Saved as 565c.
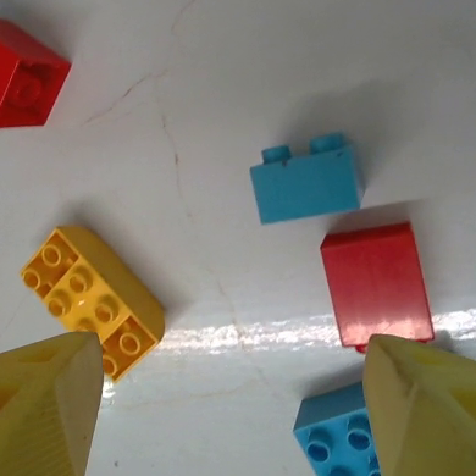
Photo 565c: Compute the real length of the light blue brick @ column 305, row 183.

3.3 cm

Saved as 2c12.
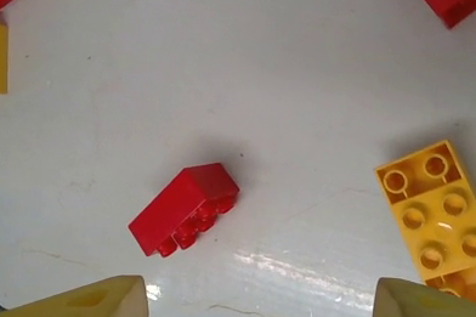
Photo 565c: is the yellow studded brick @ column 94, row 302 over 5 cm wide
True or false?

false

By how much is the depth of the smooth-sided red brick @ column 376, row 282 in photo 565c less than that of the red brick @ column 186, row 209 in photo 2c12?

6.0 cm

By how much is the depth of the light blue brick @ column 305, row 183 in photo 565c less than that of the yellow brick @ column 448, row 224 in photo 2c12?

3.2 cm

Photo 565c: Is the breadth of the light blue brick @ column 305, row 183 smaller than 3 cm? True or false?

true

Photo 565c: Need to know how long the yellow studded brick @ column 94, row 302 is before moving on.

6.2 cm

